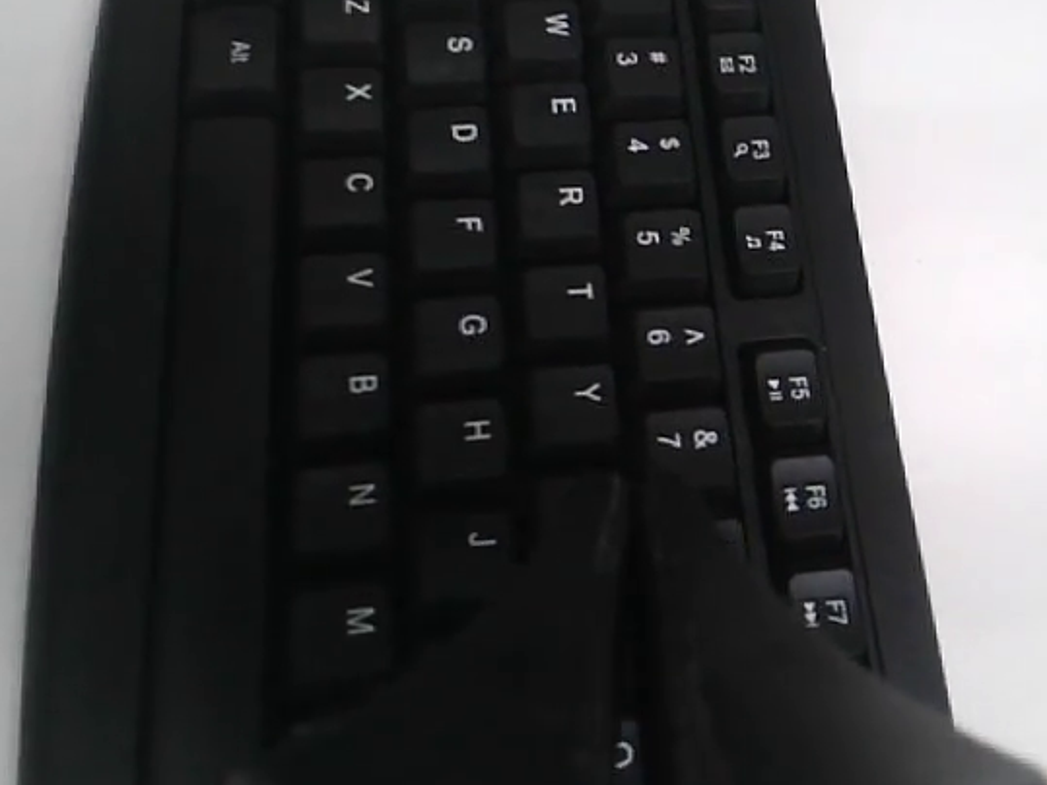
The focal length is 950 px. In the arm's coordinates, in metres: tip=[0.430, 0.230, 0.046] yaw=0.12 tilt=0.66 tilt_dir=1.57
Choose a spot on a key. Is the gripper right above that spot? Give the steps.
Key: at (342, 506)
Where the gripper would land: (602, 595)
Error right in the image ≈ -0.042 m
Error up in the image ≈ 0.013 m
Image right, in the arm's axes = (cos(yaw), sin(yaw)) = (cos(0.12), sin(0.12)) = (0.993, 0.120)
Image up, in the arm's axes = (-sin(yaw), cos(yaw)) = (-0.120, 0.993)
Move = error right · image right + error up · image up = -0.042 · (0.993, 0.120) + 0.013 · (-0.120, 0.993) = (-0.043, 0.008) m
Goal = tip + move = (0.430, 0.230) + (-0.043, 0.008) = (0.387, 0.238) m
Length of the move = √((-0.043)² + 0.008²) = 0.044 m
Lined up (within 0.02 m)? 0.044 ≥ 0.02, so no
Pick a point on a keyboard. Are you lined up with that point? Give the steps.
Keyboard: at (463, 216)
Where the gripper would land: (602, 595)
Error right in the image ≈ -0.026 m
Error up in the image ≈ 0.066 m
Image right, in the arm's axes = (cos(yaw), sin(yaw)) = (cos(0.12), sin(0.12)) = (0.993, 0.120)
Image up, in the arm's axes = (-sin(yaw), cos(yaw)) = (-0.120, 0.993)
Move = error right · image right + error up · image up = -0.026 · (0.993, 0.120) + 0.066 · (-0.120, 0.993) = (-0.034, 0.062) m
Goal = tip + move = (0.430, 0.230) + (-0.034, 0.062) = (0.396, 0.292) m
Length of the move = √((-0.034)² + 0.062²) = 0.071 m
Lined up (within 0.02 m)? 0.071 ≥ 0.02, so no
